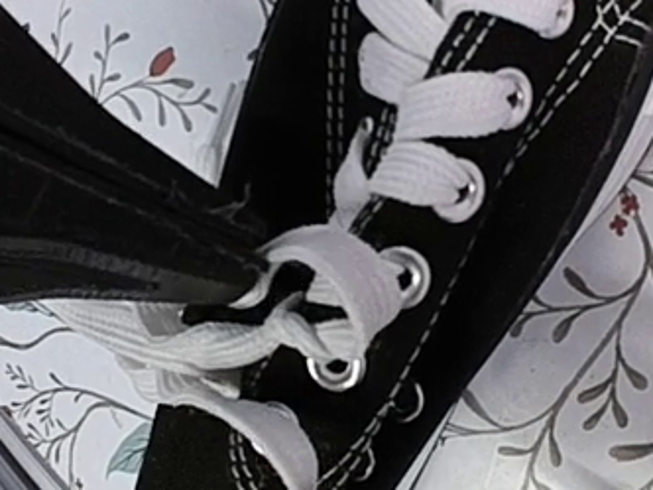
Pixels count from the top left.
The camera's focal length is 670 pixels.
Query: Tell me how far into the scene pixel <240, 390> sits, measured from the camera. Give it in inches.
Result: 4.6 inches.
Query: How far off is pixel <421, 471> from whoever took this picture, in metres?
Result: 0.156 metres.
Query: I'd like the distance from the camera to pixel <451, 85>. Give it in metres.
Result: 0.098 metres.
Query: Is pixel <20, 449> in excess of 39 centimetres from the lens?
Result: No.
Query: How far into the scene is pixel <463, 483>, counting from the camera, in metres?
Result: 0.152 metres.
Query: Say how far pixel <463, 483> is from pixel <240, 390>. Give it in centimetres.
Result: 6.6 centimetres.
